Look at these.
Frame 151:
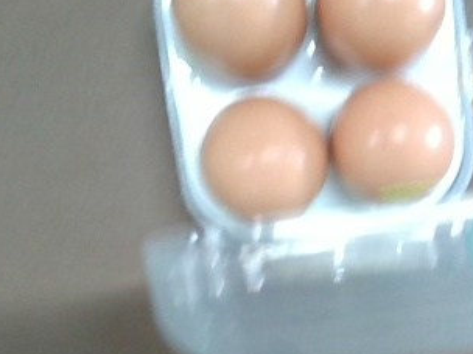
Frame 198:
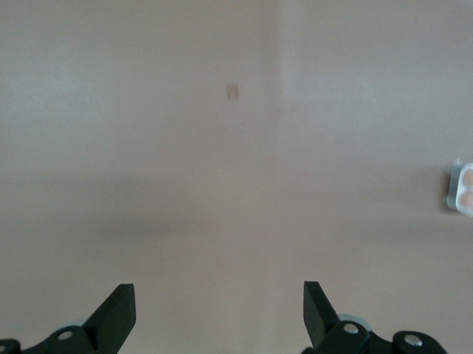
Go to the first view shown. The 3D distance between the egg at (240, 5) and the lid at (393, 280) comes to 0.111 m.
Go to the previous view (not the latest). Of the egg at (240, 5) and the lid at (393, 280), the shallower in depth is the egg.
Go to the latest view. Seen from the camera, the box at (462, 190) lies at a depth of 0.599 m.
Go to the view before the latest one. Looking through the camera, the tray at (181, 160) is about 0.222 m away.
